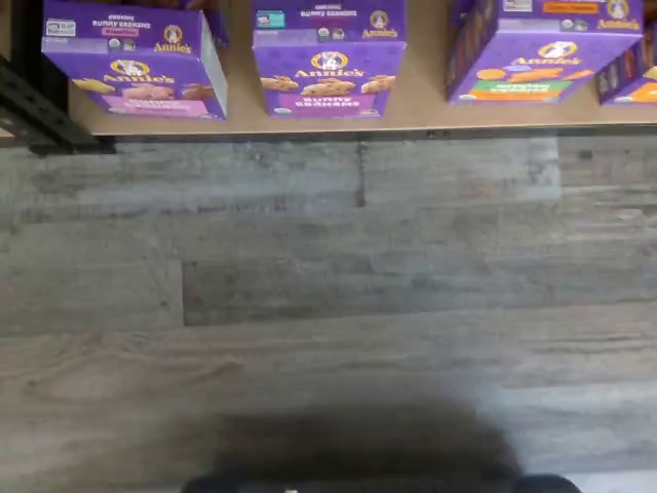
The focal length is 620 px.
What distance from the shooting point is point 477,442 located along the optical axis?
786mm

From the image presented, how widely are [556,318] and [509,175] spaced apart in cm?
19.8

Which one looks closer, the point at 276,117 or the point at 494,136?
the point at 276,117

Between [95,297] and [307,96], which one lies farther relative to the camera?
[95,297]

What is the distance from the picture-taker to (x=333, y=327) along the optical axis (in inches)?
31.29

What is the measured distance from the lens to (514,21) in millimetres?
569

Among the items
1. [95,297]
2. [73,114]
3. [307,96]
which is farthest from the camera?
[95,297]

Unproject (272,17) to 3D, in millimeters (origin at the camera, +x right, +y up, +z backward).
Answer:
(-57, 213, -553)

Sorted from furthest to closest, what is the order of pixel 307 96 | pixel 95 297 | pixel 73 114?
pixel 95 297 > pixel 73 114 > pixel 307 96

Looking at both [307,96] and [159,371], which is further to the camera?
[159,371]

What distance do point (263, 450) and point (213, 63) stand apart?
46.2 centimetres

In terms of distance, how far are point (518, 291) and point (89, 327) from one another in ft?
1.81

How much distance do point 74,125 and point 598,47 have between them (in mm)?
559

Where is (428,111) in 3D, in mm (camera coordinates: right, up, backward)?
(112, 179, -761)

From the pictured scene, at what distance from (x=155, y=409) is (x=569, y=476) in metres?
0.53

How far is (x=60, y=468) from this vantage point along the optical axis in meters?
0.77

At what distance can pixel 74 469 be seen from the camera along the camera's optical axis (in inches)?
30.13

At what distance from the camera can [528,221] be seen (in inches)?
32.35

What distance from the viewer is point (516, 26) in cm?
56.8

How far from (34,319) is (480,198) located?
0.59m

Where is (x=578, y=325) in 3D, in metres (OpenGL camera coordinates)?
(0.314, -0.087, -0.809)

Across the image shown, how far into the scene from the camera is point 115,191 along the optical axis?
2.643 feet

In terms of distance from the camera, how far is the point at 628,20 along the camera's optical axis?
1.882 ft
